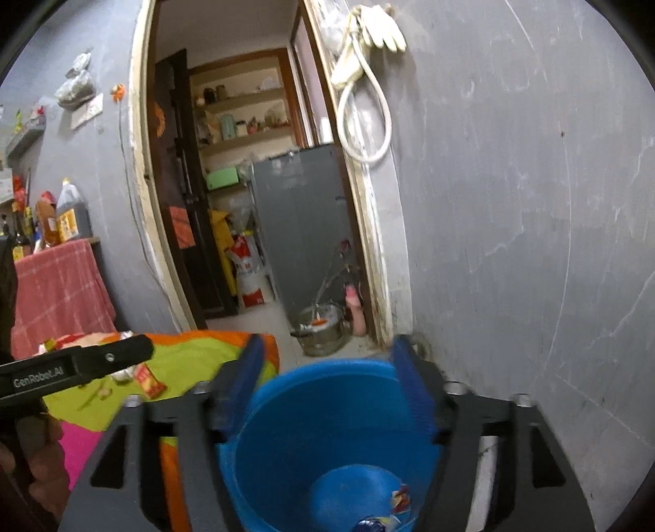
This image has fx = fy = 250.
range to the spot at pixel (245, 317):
152.6 centimeters
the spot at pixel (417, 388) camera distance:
8.6 centimeters
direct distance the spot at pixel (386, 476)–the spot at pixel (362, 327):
74.3 centimeters
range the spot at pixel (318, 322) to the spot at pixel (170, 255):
65.0 centimeters
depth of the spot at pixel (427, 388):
8.0 centimeters
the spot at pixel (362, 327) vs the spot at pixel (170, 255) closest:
the spot at pixel (170, 255)
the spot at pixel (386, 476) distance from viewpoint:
34.3 centimeters
